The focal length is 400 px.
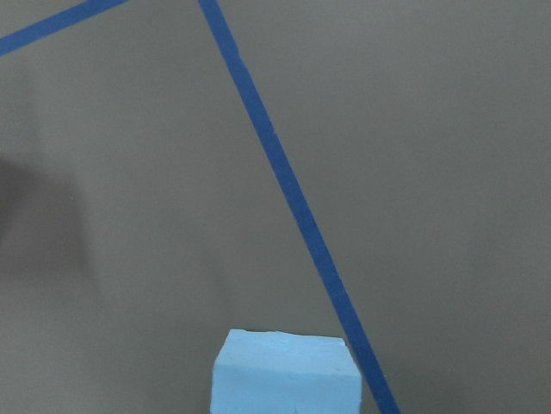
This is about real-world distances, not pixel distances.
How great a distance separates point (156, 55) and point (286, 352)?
177mm

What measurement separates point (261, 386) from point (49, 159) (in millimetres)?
172

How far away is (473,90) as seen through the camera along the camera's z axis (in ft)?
0.748

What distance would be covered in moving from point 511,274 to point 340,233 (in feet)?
0.320

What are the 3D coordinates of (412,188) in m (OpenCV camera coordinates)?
(0.077, -0.011, 0.225)

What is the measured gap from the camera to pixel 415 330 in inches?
8.64

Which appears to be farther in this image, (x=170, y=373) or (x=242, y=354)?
(x=170, y=373)

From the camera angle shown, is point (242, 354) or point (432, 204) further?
point (432, 204)

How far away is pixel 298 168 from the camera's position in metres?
0.226

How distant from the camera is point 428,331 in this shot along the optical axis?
21.9 centimetres

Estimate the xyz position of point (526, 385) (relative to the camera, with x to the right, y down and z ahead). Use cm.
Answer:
(13.7, 9.7, 21.7)

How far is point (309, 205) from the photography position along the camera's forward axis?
0.224m

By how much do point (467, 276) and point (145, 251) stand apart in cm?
17.9

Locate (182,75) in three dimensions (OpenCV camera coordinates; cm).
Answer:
(-5.4, -7.6, 22.9)

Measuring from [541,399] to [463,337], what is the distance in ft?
0.176

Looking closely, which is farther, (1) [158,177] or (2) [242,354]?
(1) [158,177]

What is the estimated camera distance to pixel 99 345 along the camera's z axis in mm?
220

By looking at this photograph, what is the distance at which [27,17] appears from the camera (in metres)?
0.232

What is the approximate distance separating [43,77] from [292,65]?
144 millimetres

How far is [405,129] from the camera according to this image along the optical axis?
22.7 centimetres

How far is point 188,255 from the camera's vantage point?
0.223 m
